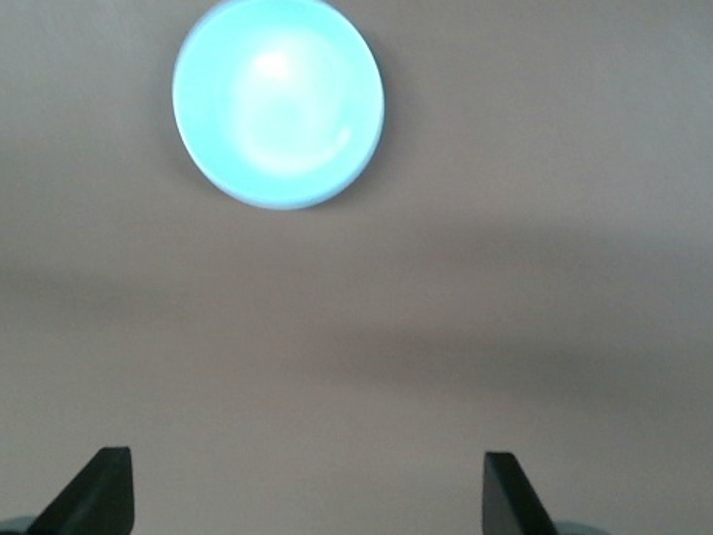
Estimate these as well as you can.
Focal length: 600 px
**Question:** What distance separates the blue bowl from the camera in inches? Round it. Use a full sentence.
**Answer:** From the viewpoint of this photo, the blue bowl is 15 inches away.

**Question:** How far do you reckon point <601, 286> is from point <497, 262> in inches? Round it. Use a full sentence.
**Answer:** The straight-line distance between point <601, 286> and point <497, 262> is 3 inches.

